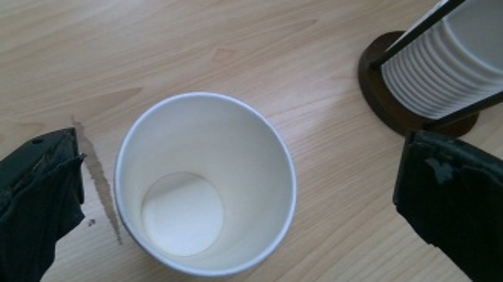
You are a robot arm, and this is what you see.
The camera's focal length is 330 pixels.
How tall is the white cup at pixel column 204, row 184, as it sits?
Its top is 89 mm up.
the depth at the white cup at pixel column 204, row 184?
The depth is 224 mm.
